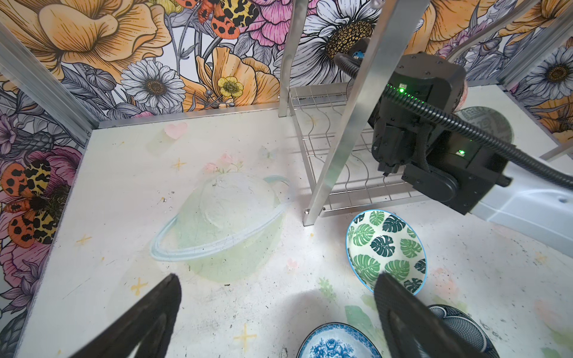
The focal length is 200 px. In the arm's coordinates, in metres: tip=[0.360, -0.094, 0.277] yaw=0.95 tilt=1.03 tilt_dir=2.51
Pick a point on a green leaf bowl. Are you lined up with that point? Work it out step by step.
Green leaf bowl: at (385, 248)
Spot straight below the gripper: (274, 303)
Gap right in the image ≈ 0.195 m
Gap up in the image ≈ 0.074 m
Image right, in the arm's axes = (cos(yaw), sin(yaw)) = (cos(0.95), sin(0.95)) = (0.582, 0.813)
Image up, in the arm's axes = (-sin(yaw), cos(yaw)) = (-0.813, 0.582)
Move = gap right × image right + gap up × image up = 0.195 × (0.582, 0.813) + 0.074 × (-0.813, 0.582) = (0.053, 0.202) m
Target = tip + move = (0.360, -0.094) + (0.053, 0.202) = (0.413, 0.108) m
Length of the move = √(0.053² + 0.202²) = 0.209 m
Lined up (within 0.02 m)? 0.209 ≥ 0.02, so no
